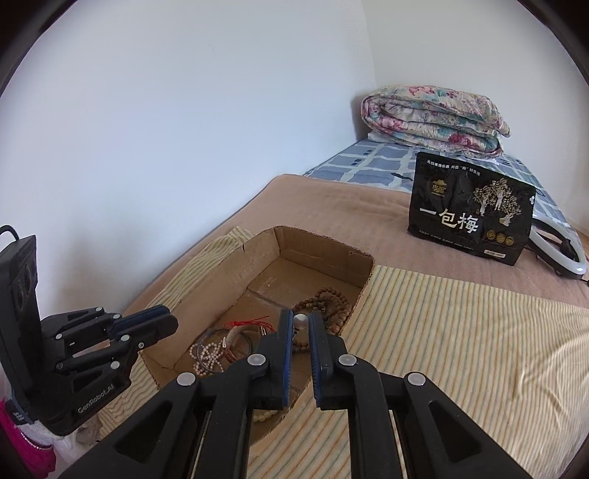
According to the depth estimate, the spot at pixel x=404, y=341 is 229 millimeters from the camera.
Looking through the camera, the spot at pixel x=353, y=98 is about 899 millimeters away.
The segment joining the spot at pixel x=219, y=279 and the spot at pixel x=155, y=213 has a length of 220 millimeters.
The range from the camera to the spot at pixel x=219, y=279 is 286 millimeters.
